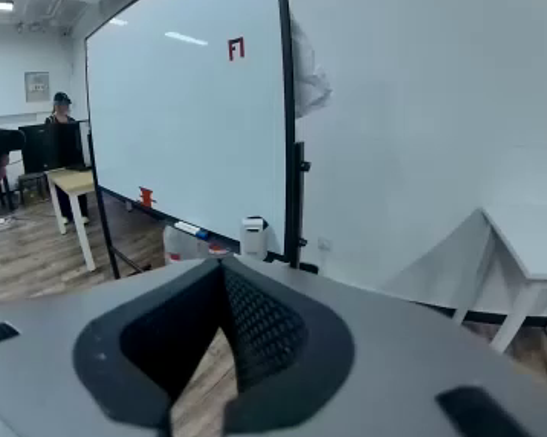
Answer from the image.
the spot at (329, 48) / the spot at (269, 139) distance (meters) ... 1.01
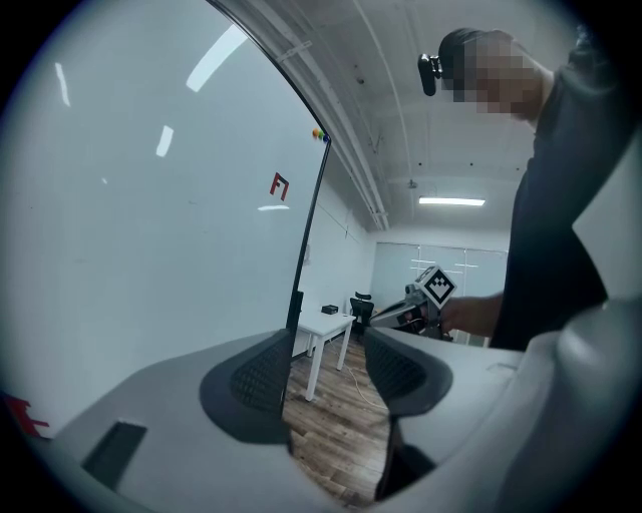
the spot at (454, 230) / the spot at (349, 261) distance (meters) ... 2.79
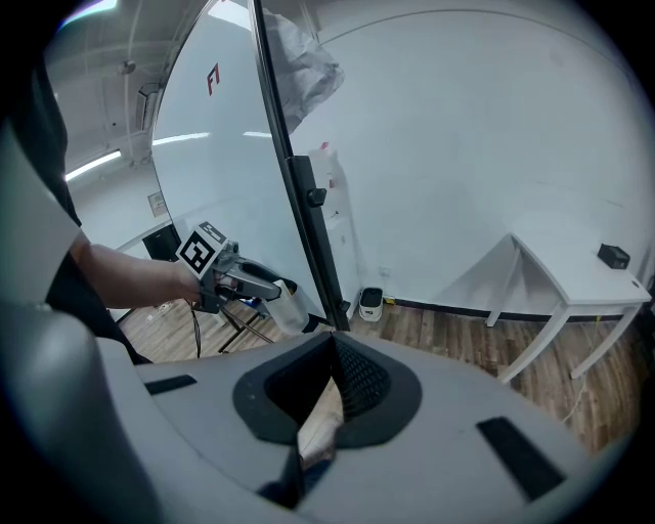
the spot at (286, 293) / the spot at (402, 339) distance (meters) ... 1.15
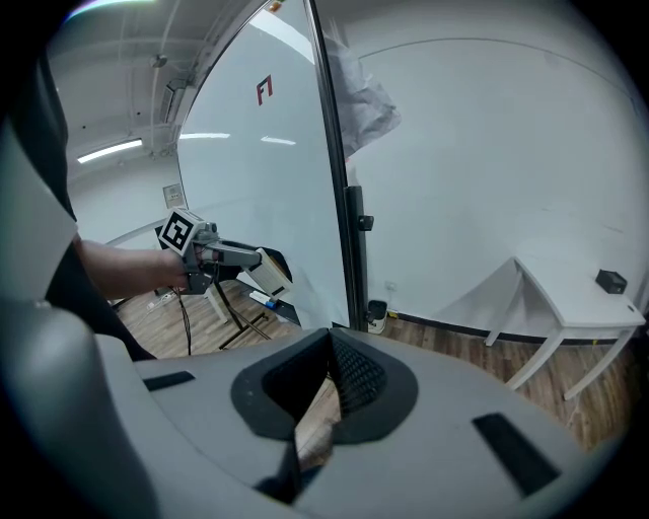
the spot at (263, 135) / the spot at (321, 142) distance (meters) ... 0.16
